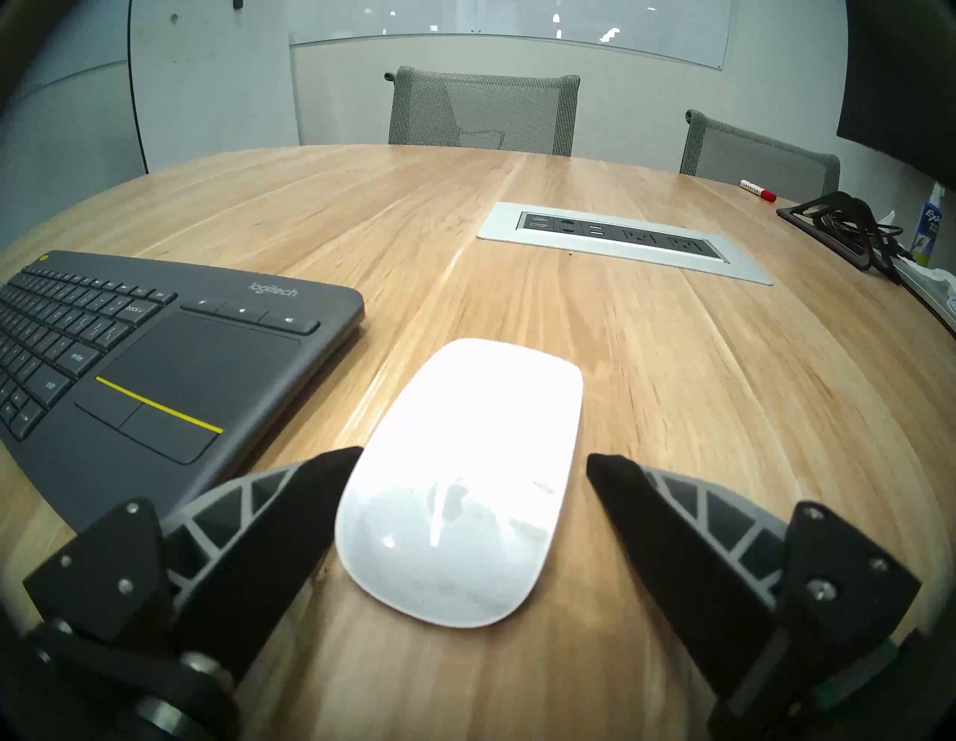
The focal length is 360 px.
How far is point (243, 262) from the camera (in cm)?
24.2
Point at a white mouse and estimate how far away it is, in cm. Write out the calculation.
Pixel: (453, 498)
Opposite edges: (365, 447), (559, 511)
Size in the image = √((559 - 365)² + (511 - 447)²) = 204 px
True size ≈ 5.6 cm
Distance from the camera = focal length × true size / size in the image = 360 × 5.6 / 204 = 9.9 cm
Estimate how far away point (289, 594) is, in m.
0.08
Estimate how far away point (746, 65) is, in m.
1.64
